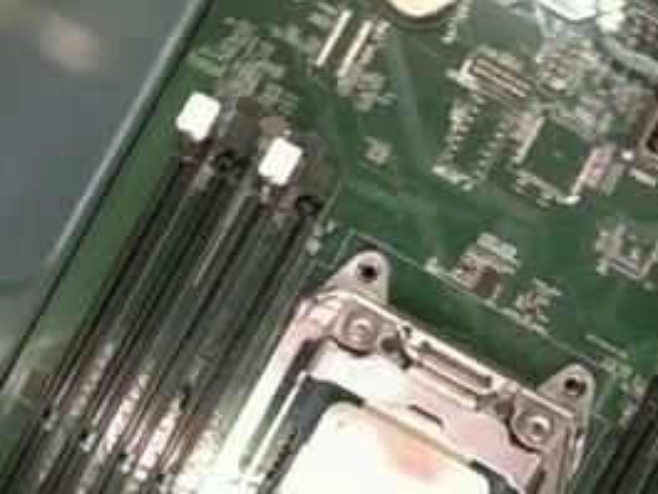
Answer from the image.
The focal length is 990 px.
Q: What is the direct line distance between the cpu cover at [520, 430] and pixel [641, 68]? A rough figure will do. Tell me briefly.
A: Somewhere around 4 in.
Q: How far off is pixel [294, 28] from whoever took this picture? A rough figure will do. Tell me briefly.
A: I'd say 9 in.
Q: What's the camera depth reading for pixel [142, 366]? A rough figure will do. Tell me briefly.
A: Maybe 9 in.
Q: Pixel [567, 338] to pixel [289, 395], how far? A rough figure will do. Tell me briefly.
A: roughly 3 in
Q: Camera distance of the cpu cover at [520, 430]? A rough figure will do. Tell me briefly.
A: About 9 in from the camera.
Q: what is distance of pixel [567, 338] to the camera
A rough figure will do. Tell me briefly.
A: It's 9 in away.
